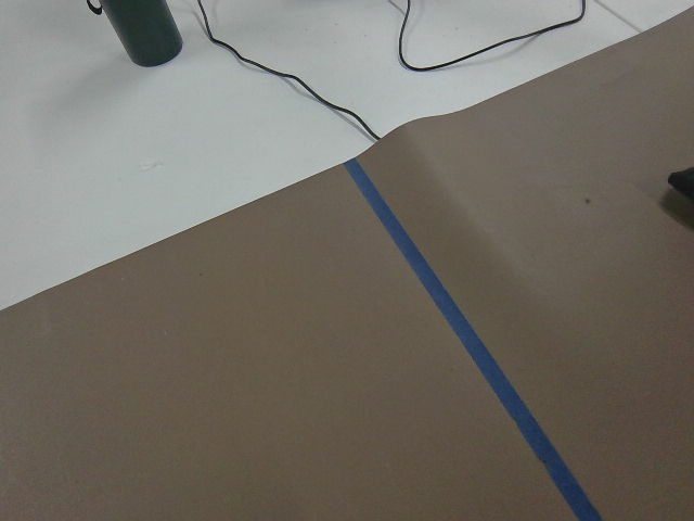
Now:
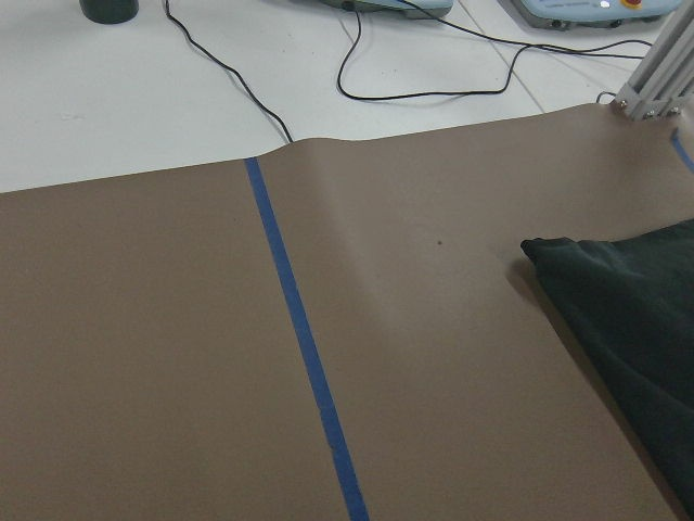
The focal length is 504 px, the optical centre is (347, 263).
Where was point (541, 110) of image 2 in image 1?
[635, 28]
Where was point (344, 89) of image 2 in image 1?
[409, 63]
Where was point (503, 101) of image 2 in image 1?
[586, 29]
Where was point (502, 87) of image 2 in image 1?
[579, 13]
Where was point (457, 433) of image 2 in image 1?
[683, 417]
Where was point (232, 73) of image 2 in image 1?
[292, 79]
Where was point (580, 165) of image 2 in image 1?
out of view
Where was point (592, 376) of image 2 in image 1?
out of view
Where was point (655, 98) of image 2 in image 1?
out of view
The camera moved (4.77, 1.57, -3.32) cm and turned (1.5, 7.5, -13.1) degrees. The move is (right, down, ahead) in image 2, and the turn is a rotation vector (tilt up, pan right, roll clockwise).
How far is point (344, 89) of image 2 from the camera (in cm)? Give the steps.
Match in image 1: (409, 63)
Lens distortion: small
Corrected for the turn = (409, 63) rotated by (-1.5, -7.5, 13.1) degrees = (384, 92)
Parallax in x = 384 - 344 = 40 px
Pixels from centre = 384 - 347 = 37 px
Depth = (focal length × move right - pixels from centre × move ahead) / parallax = (504 × 4.77 - 37 × (-3.32)) / 40 = (2404.08 - (-122.84)) / 40 = 2526.92 / 40 = 63.2 cm
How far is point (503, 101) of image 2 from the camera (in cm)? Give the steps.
Match in image 1: (586, 29)
Lens distortion: small
Corrected for the turn = (586, 29) rotated by (-1.5, -7.5, 13.1) degrees = (549, 106)
Parallax in x = 549 - 503 = 46 px
Pixels from centre = 549 - 347 = 202 px
Depth = (focal length × move right - pixels from centre × move ahead) / parallax = (504 × 4.77 - 202 × (-3.32)) / 46 = (2404.08 - (-670.64)) / 46 = 3074.72 / 46 = 66.8 cm
